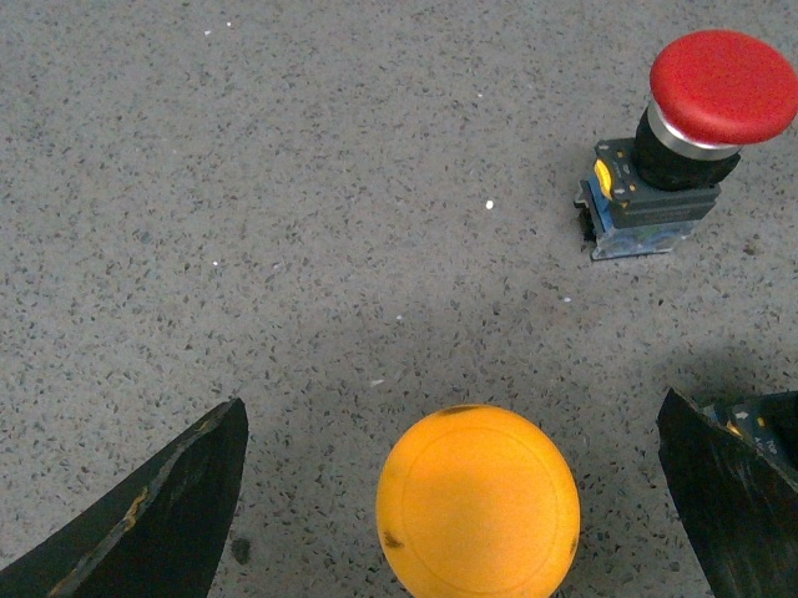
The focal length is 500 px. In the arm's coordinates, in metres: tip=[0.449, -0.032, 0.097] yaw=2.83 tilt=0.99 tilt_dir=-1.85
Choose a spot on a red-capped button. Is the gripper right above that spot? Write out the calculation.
Red-capped button: at (725, 87)
Where the gripper would land: (442, 410)
Error right in the picture: about 0.078 m
Error up in the picture: about 0.087 m
Picture right, in the arm's axes = (cos(yaw), sin(yaw)) = (cos(2.83), sin(2.83)) = (-0.952, 0.307)
Picture up, in the arm's axes = (-sin(yaw), cos(yaw)) = (-0.307, -0.952)
Move = error right * picture right + error up * picture up = 0.078 * (-0.952, 0.307) + 0.087 * (-0.307, -0.952) = (-0.101, -0.059) m
Target = tip + move = (0.449, -0.032) + (-0.101, -0.059) = (0.348, -0.091) m
Distance to move = sqrt((-0.101)^2 + (-0.059)^2) = 0.117 m
Lined up (within 0.02 m)? 0.117 >= 0.02, so no
